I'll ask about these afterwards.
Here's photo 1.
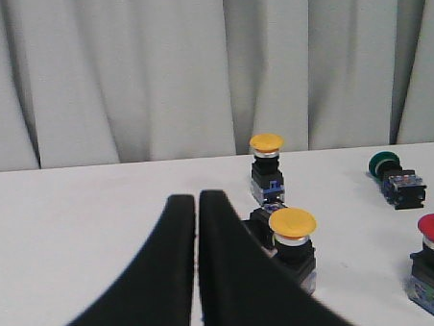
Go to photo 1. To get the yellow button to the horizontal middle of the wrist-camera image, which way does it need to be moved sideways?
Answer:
Left.
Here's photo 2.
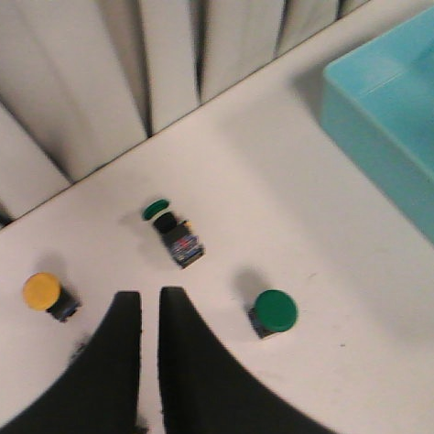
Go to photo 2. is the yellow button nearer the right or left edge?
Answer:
Left.
